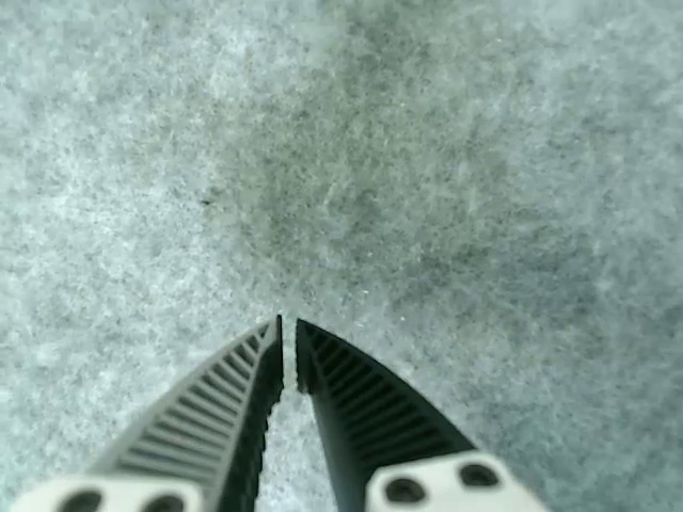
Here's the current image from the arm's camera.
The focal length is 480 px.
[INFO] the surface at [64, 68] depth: 129 mm
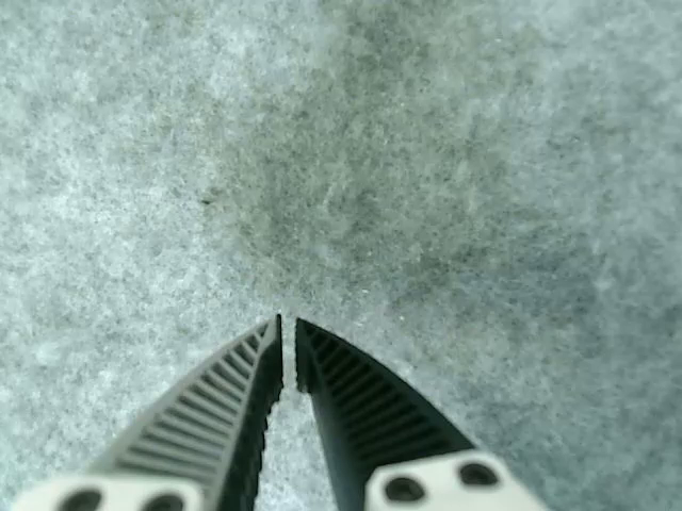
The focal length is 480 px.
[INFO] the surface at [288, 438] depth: 137 mm
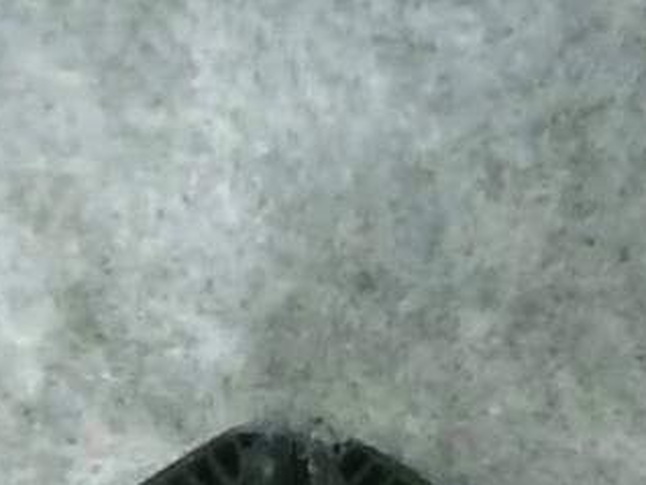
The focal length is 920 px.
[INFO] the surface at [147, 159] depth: 132 mm
